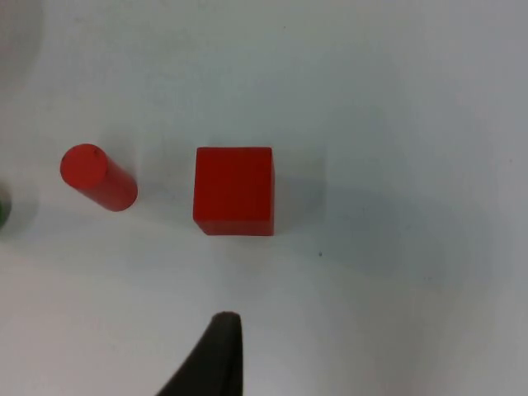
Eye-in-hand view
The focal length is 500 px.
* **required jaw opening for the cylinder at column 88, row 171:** 2.8 centimeters
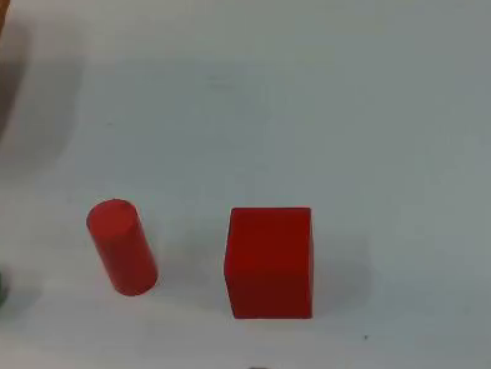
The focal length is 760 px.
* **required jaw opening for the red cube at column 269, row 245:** 4.8 centimeters
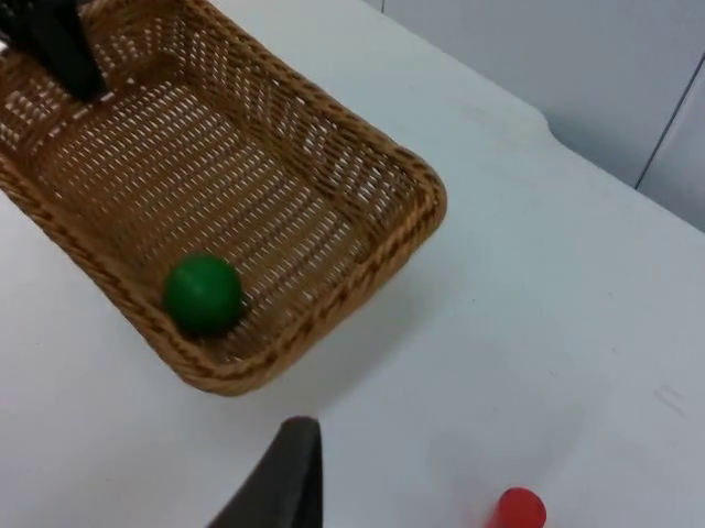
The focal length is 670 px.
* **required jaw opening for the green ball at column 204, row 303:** 5.3 centimeters
